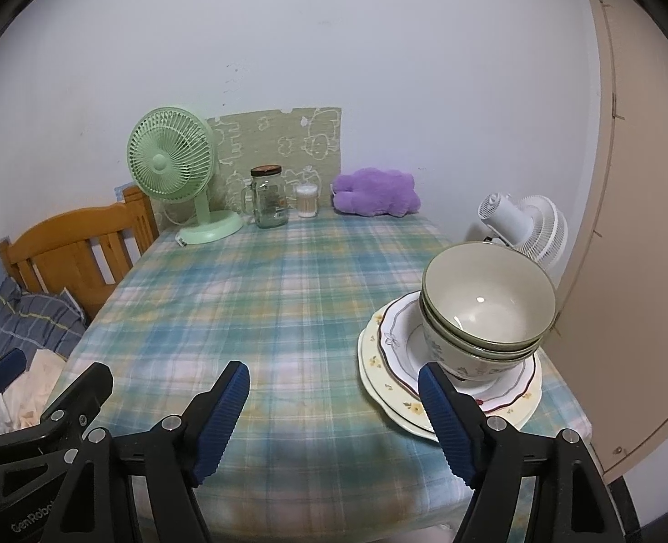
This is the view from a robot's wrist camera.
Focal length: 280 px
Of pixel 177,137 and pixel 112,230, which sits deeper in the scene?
pixel 112,230

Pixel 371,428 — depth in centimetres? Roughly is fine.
23 centimeters

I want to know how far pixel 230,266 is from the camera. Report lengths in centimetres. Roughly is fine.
50 centimeters

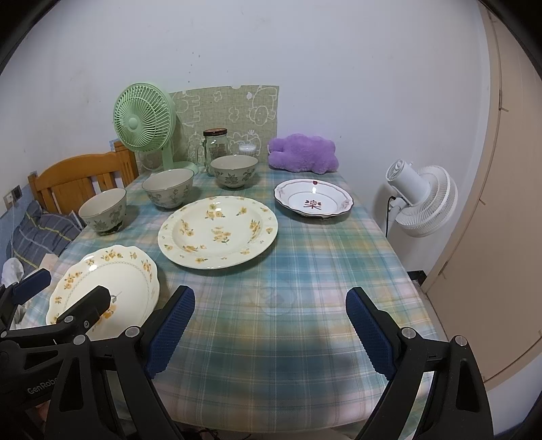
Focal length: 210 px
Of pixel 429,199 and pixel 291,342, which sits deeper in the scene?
pixel 429,199

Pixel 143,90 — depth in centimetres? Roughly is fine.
36 centimeters

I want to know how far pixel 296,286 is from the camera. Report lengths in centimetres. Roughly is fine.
28 centimeters

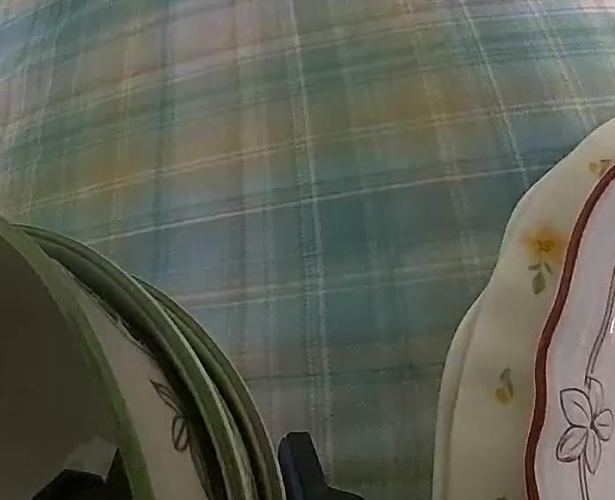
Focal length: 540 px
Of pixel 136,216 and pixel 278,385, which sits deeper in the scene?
pixel 136,216

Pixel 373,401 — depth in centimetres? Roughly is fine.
16 centimeters

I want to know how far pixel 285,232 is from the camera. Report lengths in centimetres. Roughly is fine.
19 centimeters

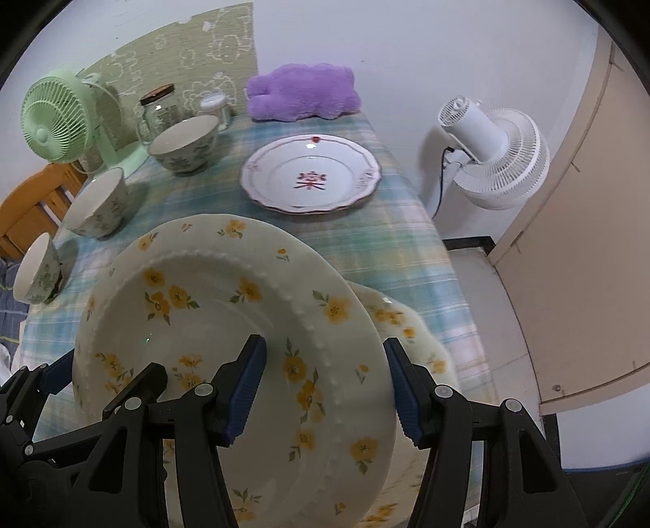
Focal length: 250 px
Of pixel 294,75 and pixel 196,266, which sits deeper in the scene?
pixel 294,75

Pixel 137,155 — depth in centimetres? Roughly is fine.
37 centimeters

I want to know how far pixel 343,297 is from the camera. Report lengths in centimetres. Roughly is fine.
11 centimeters

